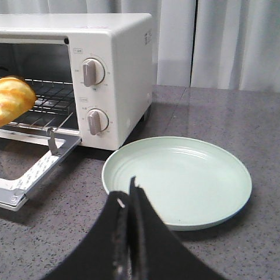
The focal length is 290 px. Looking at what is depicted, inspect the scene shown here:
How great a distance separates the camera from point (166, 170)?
43.7 centimetres

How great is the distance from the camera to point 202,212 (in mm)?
359

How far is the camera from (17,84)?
1.453ft

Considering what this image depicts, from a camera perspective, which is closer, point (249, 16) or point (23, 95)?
point (23, 95)

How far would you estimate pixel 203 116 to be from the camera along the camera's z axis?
618mm

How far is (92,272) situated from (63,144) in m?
0.390

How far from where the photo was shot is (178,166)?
447mm

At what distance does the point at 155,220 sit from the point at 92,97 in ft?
1.108

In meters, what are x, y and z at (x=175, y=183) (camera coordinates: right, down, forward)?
(0.049, 0.062, 0.410)

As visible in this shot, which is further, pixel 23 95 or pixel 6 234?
pixel 23 95

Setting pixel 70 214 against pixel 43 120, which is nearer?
pixel 70 214

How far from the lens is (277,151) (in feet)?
1.617

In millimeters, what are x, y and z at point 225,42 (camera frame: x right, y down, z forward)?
(204, -235, 704)

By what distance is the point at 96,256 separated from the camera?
7.0 centimetres

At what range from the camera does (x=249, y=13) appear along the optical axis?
66.4cm

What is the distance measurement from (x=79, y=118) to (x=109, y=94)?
0.071 meters

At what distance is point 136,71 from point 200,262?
0.431 meters

